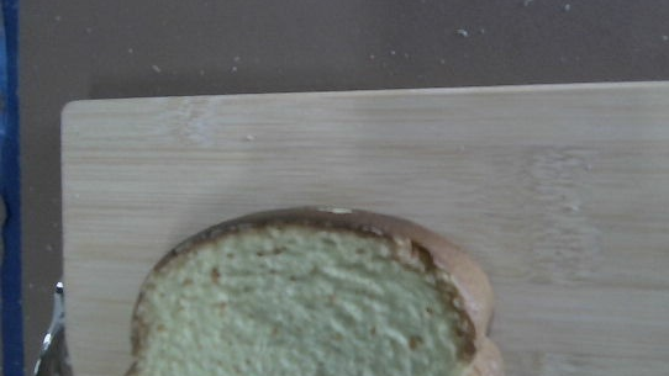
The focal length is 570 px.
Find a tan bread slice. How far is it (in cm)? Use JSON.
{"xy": [295, 359], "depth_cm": 15.4}
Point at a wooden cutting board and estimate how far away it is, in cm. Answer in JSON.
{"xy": [617, 248], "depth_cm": 15.3}
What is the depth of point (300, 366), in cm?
15.4
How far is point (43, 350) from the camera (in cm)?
21.2
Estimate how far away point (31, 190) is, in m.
0.215
